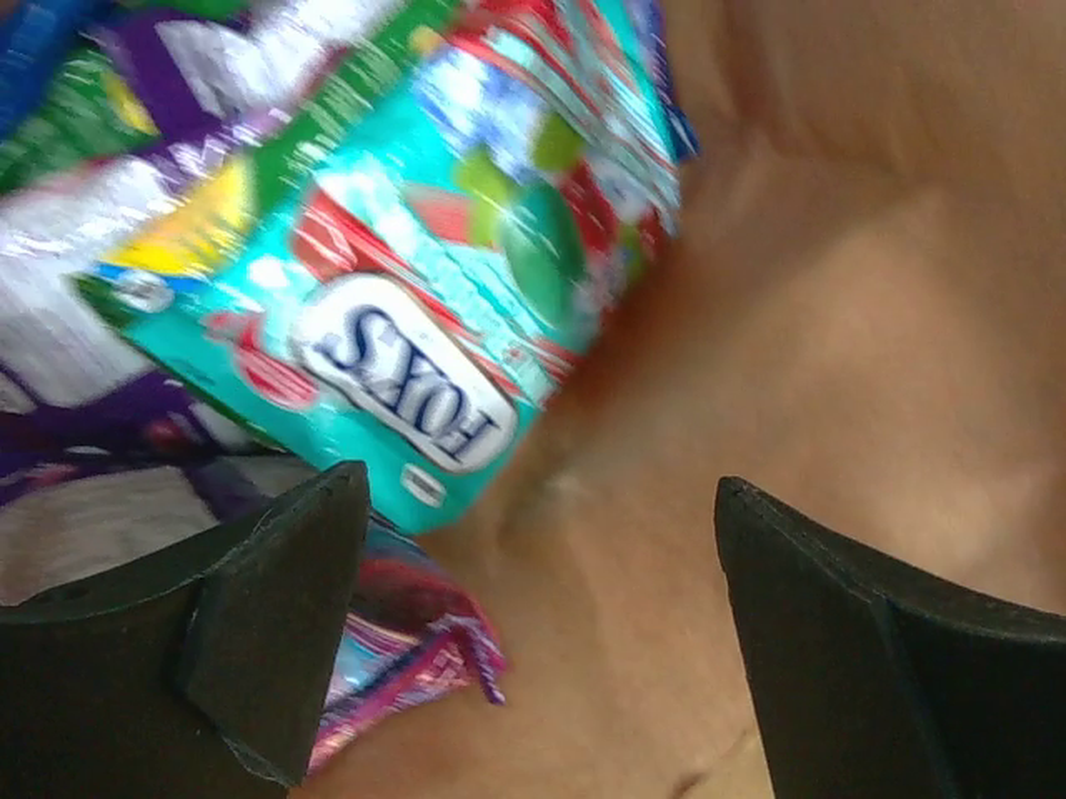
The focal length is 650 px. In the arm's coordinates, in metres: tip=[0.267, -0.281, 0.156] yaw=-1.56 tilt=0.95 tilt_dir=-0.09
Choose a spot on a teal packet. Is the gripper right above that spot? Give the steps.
Teal packet: at (402, 320)
Going straight down, the gripper lands at: (505, 469)
Error right in the picture ≈ -0.035 m
Error up in the picture ≈ 0.043 m
Picture right, in the arm's axes = (cos(yaw), sin(yaw)) = (cos(-1.56), sin(-1.56)) = (0.011, -1.000)
Picture up, in the arm's axes = (-sin(yaw), cos(yaw)) = (1.000, 0.011)
Move = error right × picture right + error up × picture up = -0.035 × (0.011, -1.000) + 0.043 × (1.000, 0.011) = (0.043, 0.035) m
New position = tip + move = (0.267, -0.281) + (0.043, 0.035) = (0.310, -0.246) m
Length of the move = √(0.043² + 0.035²) = 0.055 m
Lined up (within 0.02 m)? 0.055 ≥ 0.02, so no
